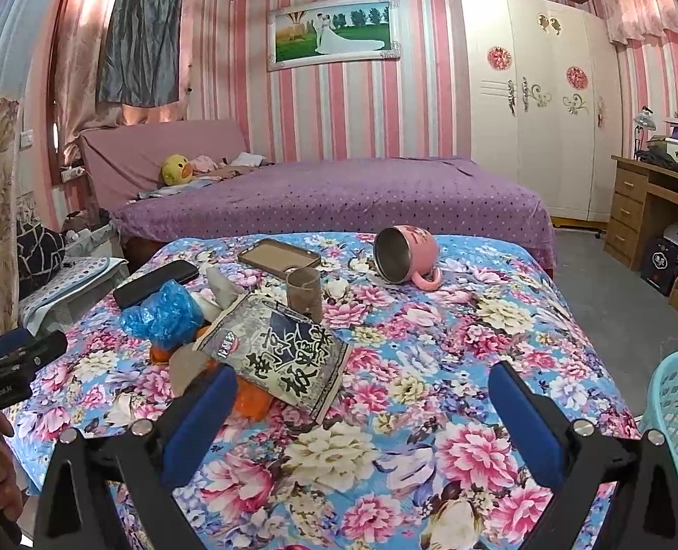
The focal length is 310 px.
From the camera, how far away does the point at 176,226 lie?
123.7cm

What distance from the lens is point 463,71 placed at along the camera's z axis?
199.7 centimetres

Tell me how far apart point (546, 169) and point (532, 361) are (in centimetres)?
247.4

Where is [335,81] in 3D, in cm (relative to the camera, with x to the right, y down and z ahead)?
(-6.2, -187.3, 254.1)

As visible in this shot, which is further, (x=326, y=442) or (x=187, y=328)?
(x=187, y=328)

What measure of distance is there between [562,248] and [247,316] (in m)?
2.194

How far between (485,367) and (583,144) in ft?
8.908

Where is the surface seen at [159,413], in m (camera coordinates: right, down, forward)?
(-0.161, 0.121, 0.217)

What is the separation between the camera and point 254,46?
246.0 centimetres

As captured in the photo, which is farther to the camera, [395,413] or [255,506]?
[395,413]

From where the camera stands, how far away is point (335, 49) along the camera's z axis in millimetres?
2385

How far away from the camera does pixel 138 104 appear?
1.428 metres

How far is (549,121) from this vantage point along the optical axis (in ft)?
5.886

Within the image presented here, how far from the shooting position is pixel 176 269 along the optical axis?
18.74 inches

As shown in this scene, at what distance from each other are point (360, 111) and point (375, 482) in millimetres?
3009

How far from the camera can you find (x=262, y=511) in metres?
0.147

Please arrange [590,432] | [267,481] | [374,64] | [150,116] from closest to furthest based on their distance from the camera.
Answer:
[590,432] → [267,481] → [150,116] → [374,64]

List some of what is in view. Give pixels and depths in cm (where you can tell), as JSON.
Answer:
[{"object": "white wardrobe", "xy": [534, 98], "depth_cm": 175.1}, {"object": "yellow duck plush toy", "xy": [176, 170], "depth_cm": 174.9}, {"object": "wooden desk", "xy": [658, 217]}, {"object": "floral cloth", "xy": [410, 395], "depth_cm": 23.4}, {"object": "bed", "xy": [331, 197], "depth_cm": 110.2}]
